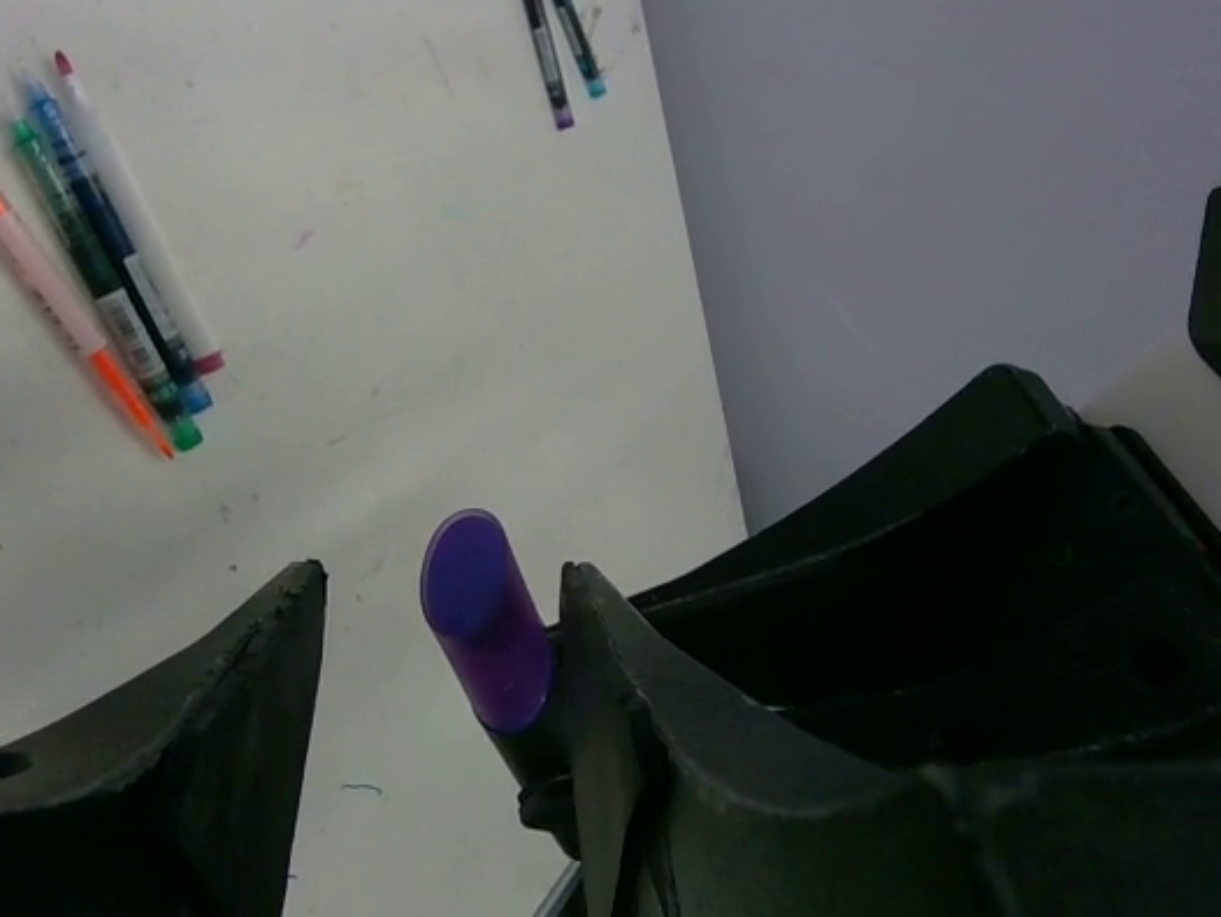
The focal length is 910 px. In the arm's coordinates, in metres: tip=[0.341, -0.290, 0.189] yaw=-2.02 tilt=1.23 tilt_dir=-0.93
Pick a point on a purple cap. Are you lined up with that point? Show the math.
Purple cap: at (481, 614)
Going straight down, the gripper lands at: (439, 571)
Offset right in the picture ≈ 0.005 m
Offset up in the picture ≈ -0.006 m
Picture right, in the arm's axes = (cos(yaw), sin(yaw)) = (cos(-2.02), sin(-2.02)) = (-0.434, -0.901)
Picture up, in the arm's axes = (-sin(yaw), cos(yaw)) = (0.901, -0.434)
Move = offset right × picture right + offset up × picture up = 0.005 × (-0.434, -0.901) + (-0.006) × (0.901, -0.434) = (-0.008, -0.002) m
Goal = tip + move = (0.341, -0.290) + (-0.008, -0.002) = (0.333, -0.292) m
Length of the move = √((-0.008)² + (-0.002)²) = 0.008 m
Lined up (within 0.02 m)? 0.008 < 0.02, so yes
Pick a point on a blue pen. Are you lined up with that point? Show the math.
Blue pen: at (68, 159)
Going straight down, the gripper lands at: (439, 571)
Offset right in the picture ≈ 0.015 m (measured in the arm's xy plane; from this camera angle, the point appears left of the landing spot)
Offset up in the picture ≈ 0.126 m
Picture right, in the arm's axes = (cos(yaw), sin(yaw)) = (cos(-2.02), sin(-2.02)) = (-0.434, -0.901)
Picture up, in the arm's axes = (-sin(yaw), cos(yaw)) = (0.901, -0.434)
Move = offset right × picture right + offset up × picture up = 0.015 × (-0.434, -0.901) + 0.126 × (0.901, -0.434) = (0.107, -0.068) m
Goal = tip + move = (0.341, -0.290) + (0.107, -0.068) = (0.448, -0.358) m
Length of the move = √(0.107² + (-0.068)²) = 0.127 m
Lined up (within 0.02 m)? 0.127 ≥ 0.02, so no
